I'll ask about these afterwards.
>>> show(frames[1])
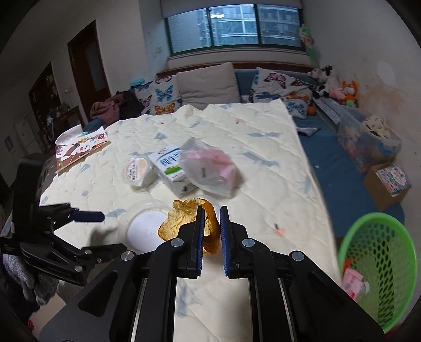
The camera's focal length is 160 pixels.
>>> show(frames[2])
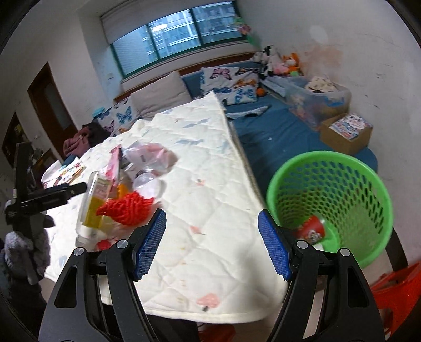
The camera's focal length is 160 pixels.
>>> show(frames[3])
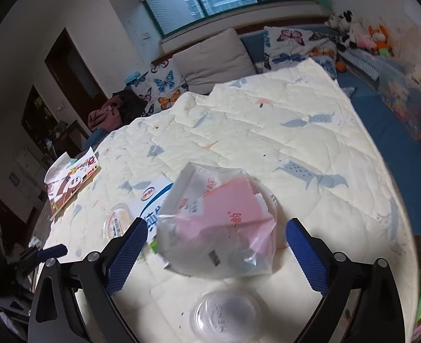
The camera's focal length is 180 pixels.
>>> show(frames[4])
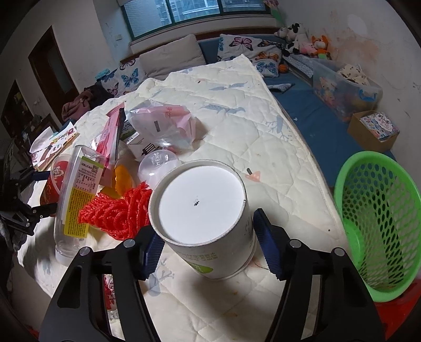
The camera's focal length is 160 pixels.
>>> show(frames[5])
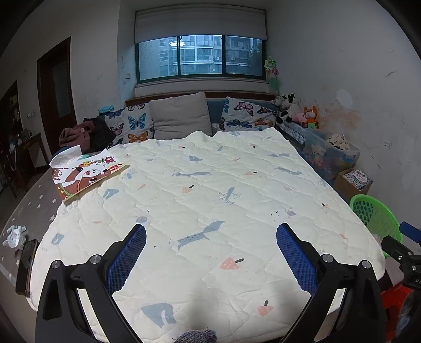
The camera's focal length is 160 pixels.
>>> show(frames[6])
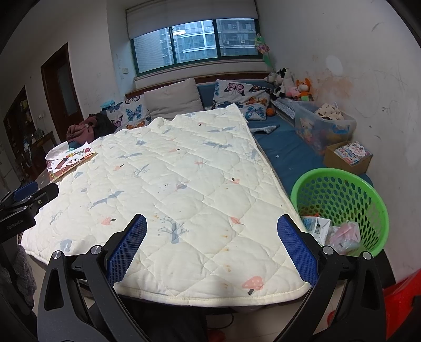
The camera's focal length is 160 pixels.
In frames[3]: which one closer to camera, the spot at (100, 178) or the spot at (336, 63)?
the spot at (100, 178)
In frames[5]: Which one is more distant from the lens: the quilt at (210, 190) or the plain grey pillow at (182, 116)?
the plain grey pillow
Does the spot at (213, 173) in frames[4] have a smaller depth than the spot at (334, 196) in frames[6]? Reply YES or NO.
YES
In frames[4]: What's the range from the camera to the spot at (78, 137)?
approx. 41.1 cm
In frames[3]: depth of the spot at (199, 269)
approx. 11.5 cm
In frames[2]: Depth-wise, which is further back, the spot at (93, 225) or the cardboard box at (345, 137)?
the cardboard box at (345, 137)
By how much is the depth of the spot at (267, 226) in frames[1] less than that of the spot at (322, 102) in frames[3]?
3.6 cm
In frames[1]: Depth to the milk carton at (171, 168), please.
approx. 26.5 cm
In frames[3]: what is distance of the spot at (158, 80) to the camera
approx. 142.1 cm
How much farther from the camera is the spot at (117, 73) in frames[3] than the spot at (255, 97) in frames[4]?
133.9 cm
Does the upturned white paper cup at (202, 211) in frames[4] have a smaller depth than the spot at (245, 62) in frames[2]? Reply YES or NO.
YES
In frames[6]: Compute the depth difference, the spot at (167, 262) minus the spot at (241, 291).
approx. 4.1 cm
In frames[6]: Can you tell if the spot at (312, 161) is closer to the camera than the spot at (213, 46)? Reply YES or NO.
YES
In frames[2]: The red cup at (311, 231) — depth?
approx. 34.2 cm
